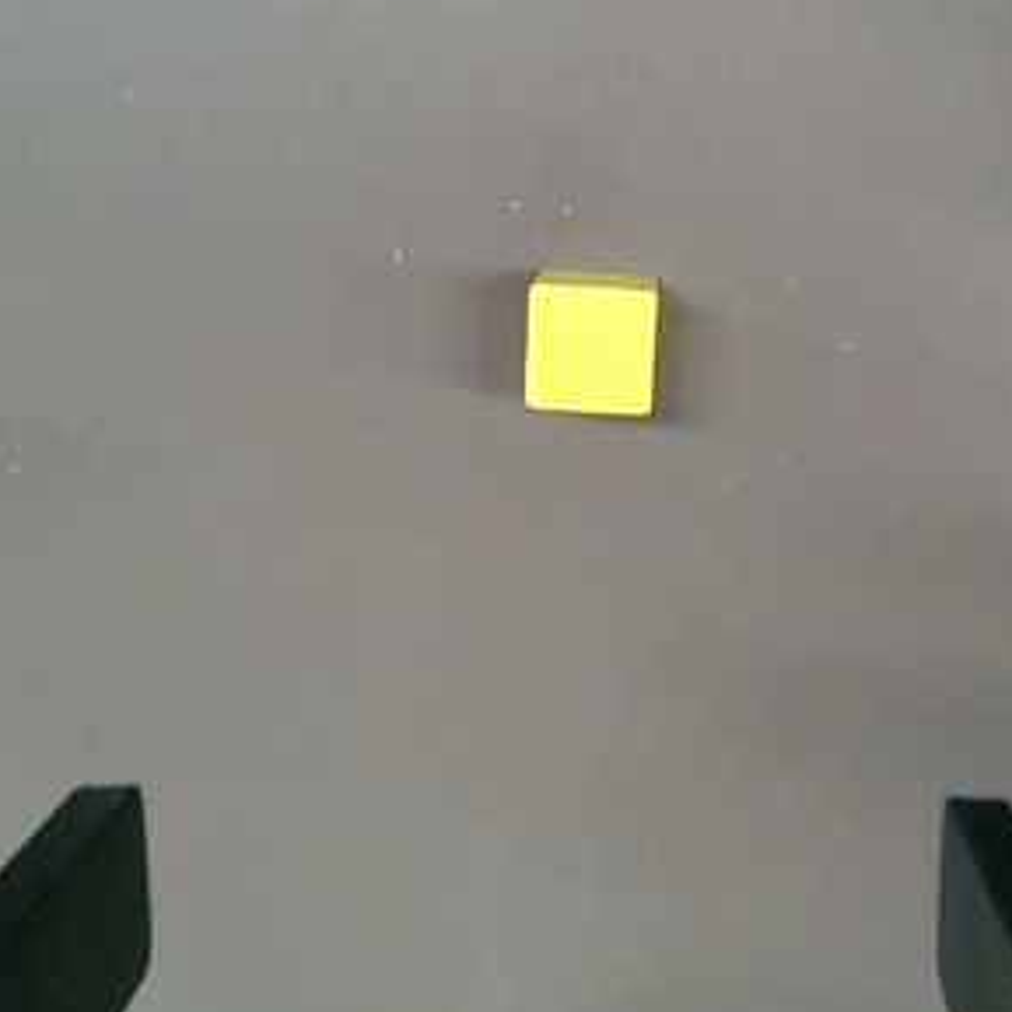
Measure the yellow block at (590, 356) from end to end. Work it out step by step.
Real span ≈ 5.4 cm
Edge pixels: (587, 411), (596, 274)
Span in the image = √((596 − 587)² + (411 − 274)²) = 137 px
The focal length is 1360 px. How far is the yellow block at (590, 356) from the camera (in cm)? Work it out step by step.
Depth = focal length × real span / span in the image = 1360 × 5.4 / 137 = 53.6 cm
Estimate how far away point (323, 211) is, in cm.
56.8
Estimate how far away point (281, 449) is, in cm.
58.7
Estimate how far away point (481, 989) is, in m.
0.63
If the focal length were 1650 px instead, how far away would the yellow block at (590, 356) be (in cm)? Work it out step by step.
Depth = focal length × real span / span in the image = 1650 × 5.4 / 137 = 65.0 cm
